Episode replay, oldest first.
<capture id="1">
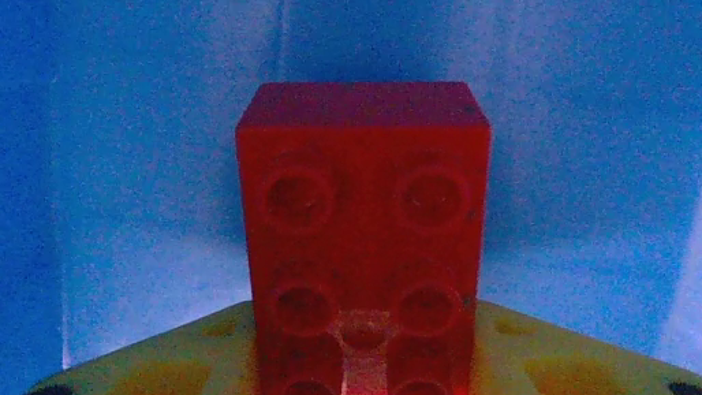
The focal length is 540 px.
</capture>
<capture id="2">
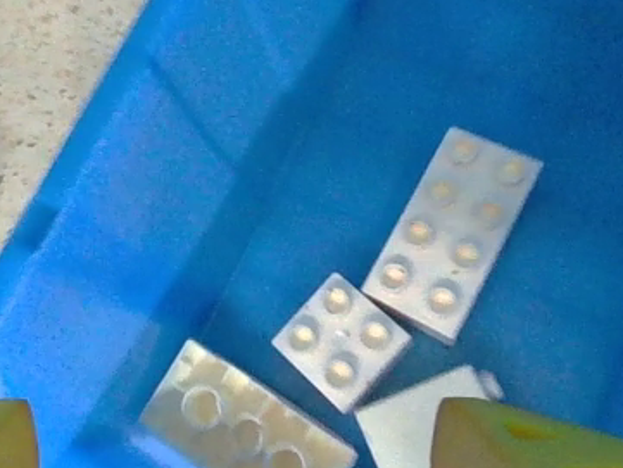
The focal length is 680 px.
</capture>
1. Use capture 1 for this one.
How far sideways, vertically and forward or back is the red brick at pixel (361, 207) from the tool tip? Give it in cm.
left: 0.1 cm, then up: 3.4 cm, then back: 1.2 cm
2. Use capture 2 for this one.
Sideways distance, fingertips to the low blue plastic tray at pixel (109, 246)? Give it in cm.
left: 3.2 cm
